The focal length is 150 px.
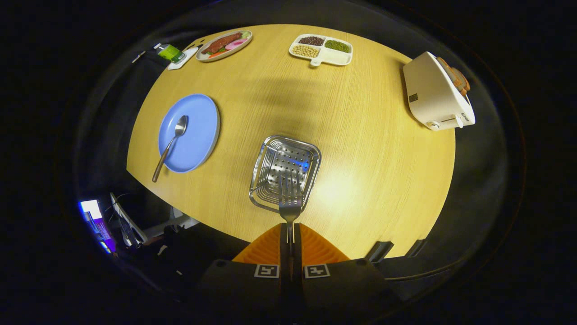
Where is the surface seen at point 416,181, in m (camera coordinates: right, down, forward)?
(0.291, 0.034, 0.254)

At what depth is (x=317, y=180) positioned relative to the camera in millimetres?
272

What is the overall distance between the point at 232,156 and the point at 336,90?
0.269 m

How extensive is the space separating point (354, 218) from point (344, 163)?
0.438ft

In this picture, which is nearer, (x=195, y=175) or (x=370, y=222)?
(x=370, y=222)

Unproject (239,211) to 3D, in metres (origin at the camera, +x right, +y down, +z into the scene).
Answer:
(-0.113, 0.104, 0.290)

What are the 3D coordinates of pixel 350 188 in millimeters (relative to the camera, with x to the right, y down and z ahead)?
(114, 45, 268)

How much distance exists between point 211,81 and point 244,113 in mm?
175

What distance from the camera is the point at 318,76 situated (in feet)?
0.860

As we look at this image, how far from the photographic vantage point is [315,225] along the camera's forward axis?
0.278 metres

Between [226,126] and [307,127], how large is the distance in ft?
0.564

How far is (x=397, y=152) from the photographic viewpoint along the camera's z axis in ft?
0.839

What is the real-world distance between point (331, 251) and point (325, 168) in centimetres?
19.9

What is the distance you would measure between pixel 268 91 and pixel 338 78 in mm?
158

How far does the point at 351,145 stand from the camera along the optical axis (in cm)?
26.4

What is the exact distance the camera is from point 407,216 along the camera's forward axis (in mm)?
261

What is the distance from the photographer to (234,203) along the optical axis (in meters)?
0.290

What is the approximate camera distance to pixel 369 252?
272 millimetres

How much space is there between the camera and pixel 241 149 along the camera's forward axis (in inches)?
11.08
